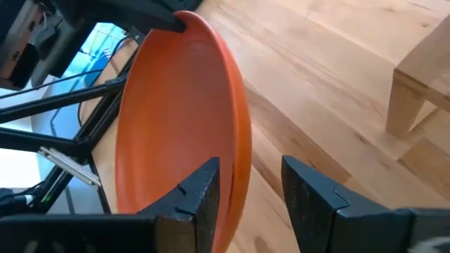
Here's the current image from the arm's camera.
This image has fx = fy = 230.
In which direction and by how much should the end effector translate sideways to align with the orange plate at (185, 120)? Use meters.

left by 0.047 m

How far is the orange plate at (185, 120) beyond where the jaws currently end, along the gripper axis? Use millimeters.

82 mm

